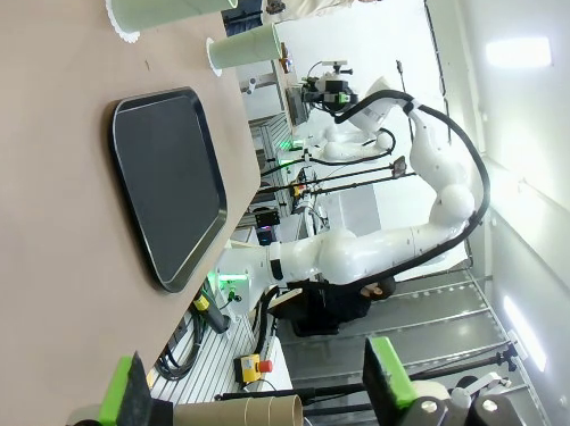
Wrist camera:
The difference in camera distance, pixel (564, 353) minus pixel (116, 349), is 2.18 m.
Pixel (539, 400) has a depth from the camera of 2.78 m.
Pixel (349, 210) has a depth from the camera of 2.74 m.
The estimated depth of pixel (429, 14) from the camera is 3.32 m.
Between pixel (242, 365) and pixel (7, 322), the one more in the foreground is pixel (7, 322).
